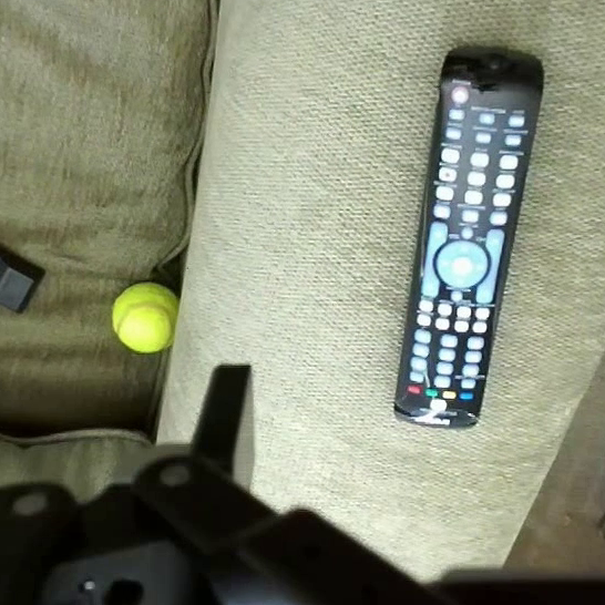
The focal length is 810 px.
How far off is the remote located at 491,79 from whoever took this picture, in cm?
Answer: 38.3 centimeters.
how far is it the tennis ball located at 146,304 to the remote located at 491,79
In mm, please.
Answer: 451 millimeters.
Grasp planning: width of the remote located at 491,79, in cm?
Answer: 4.8 centimeters.
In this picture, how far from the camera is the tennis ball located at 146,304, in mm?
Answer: 747 millimeters.
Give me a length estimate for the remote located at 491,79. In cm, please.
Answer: 20.8 centimeters.
